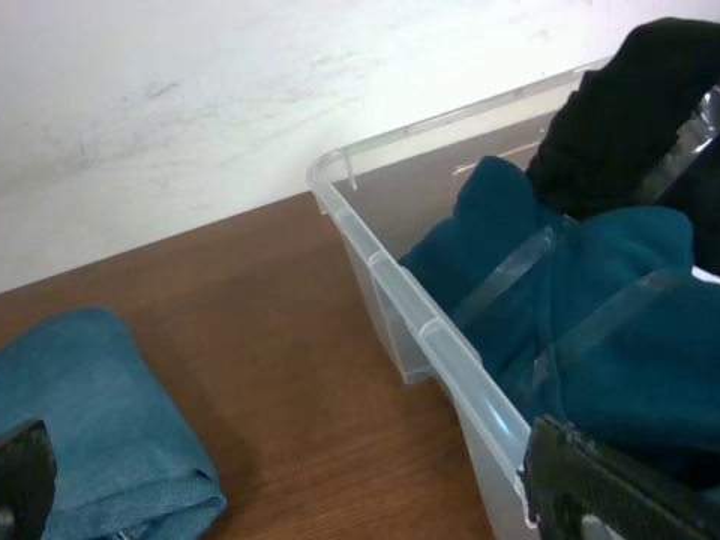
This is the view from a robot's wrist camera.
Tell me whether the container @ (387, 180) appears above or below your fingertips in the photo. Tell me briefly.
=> The container @ (387, 180) appears above the fingertips in the photo.
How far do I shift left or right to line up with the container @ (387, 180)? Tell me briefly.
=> Roughly 6.1 cm to the right for the container.
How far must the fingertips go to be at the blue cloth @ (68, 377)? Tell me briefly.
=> 28.5 cm from the fingertips.
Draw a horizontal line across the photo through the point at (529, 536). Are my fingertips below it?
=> No.
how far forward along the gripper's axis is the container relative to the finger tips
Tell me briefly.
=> Roughly 24.2 cm.
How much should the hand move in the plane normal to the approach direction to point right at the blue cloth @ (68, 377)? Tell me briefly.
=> It's 15.4 cm to the left and 13.9 cm down.
